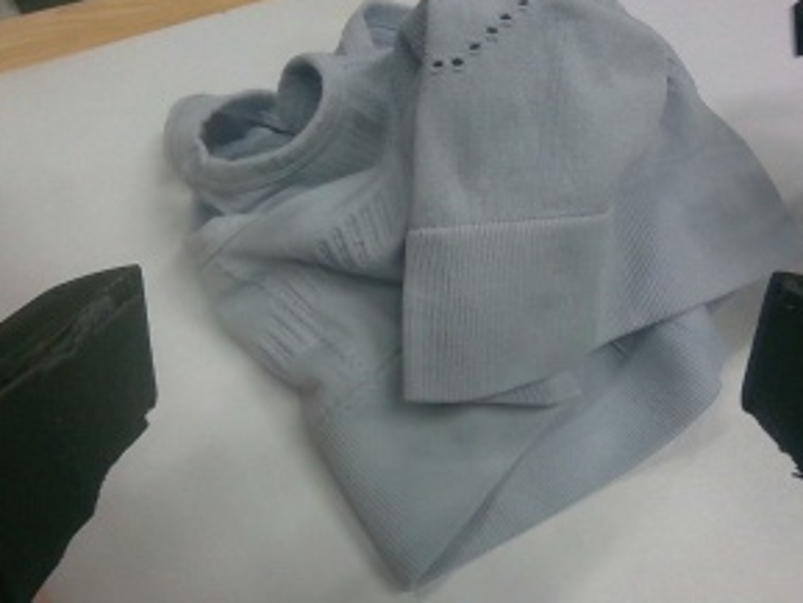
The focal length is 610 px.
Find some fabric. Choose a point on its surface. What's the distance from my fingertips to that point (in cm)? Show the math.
Where the fingertips would meet: at (443, 310), depth ≈ 11.4 cm
Fabric: at (487, 207), depth ≈ 18.7 cm
Ahead = object depth − fingertip depth = 18.7 − 11.4 = 7.3 cm
Right of the fingertips ≈ 2.0 cm
Down from the fingertips ≈ -2.7 cm
Straight-line distance = √(ahead² + right² + down²) = √(7.3² + 2.0² + (-2.7)²) = 8.0 cm
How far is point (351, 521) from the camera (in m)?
0.196
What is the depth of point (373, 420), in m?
0.216
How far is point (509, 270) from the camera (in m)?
0.189
